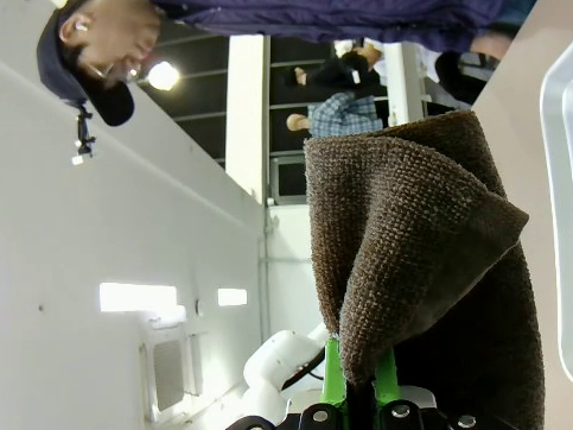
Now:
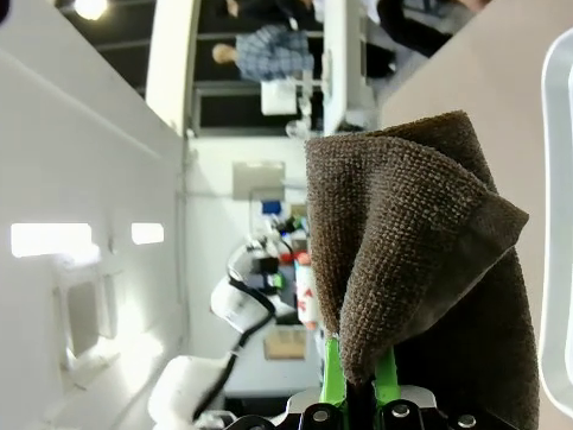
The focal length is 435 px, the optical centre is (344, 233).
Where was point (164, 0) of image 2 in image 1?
[234, 73]
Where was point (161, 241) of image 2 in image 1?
[245, 304]
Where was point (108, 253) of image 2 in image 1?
[194, 314]
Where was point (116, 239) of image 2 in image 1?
[202, 302]
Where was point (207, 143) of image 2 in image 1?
[286, 210]
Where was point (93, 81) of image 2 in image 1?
[173, 152]
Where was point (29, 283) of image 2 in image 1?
[116, 338]
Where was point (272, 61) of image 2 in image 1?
[343, 126]
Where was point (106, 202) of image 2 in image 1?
[190, 266]
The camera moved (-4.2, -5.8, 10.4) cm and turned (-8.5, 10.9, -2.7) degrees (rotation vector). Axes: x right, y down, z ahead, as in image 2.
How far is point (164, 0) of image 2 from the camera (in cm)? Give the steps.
Match in image 1: (234, 73)
Lens distortion: too large to triangulate
Depth: about 487.0 cm
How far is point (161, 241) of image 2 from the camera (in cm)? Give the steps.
Match in image 1: (245, 304)
Lens distortion: too large to triangulate
Depth: about 478.4 cm
